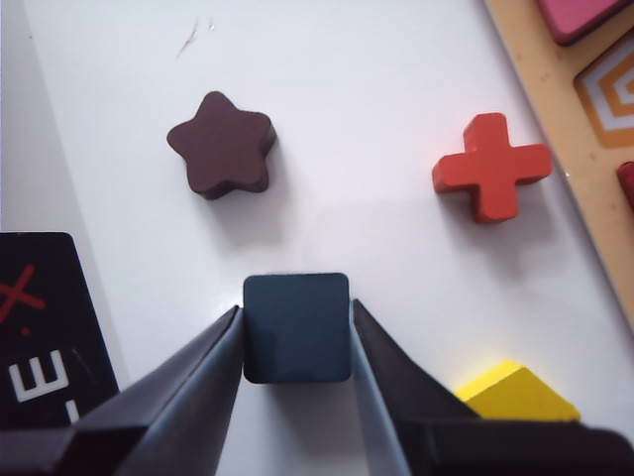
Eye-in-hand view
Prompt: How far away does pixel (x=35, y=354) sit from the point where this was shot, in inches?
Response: Close to 7.6in.

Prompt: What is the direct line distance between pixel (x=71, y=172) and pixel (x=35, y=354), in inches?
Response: Approximately 3.6in.

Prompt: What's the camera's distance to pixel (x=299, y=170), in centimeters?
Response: 15.2cm or so.

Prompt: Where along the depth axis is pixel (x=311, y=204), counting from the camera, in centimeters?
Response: Depth: 15.1cm.

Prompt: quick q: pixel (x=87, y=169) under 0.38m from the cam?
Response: yes

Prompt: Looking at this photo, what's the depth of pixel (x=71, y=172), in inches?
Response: The depth is 6.1in.

